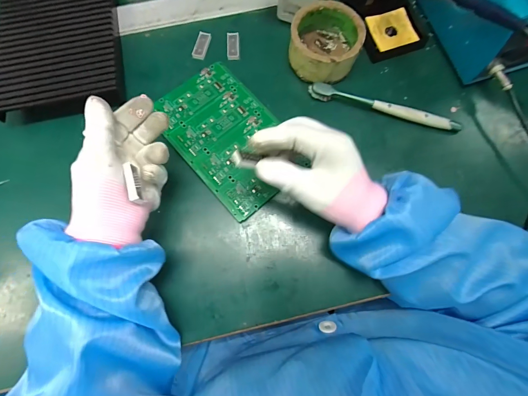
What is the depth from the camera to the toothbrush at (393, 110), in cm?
36.1
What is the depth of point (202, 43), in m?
0.386
